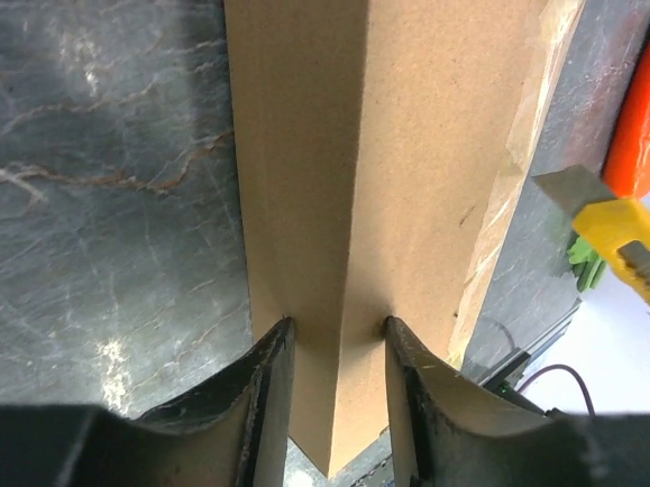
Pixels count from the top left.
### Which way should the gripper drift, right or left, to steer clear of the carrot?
Left.

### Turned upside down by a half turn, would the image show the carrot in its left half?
Yes.

